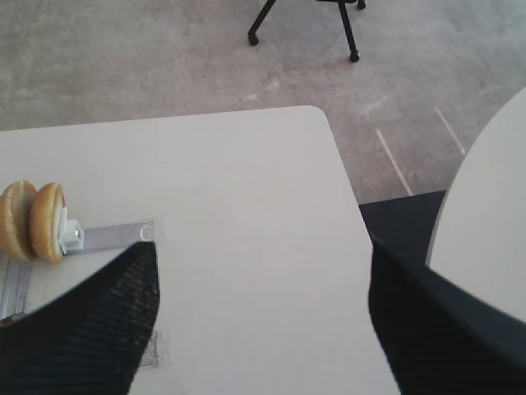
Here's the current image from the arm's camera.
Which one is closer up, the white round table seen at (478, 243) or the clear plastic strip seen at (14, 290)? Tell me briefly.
the clear plastic strip

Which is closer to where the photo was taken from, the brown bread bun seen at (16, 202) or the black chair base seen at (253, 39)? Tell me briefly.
I'd say the brown bread bun.

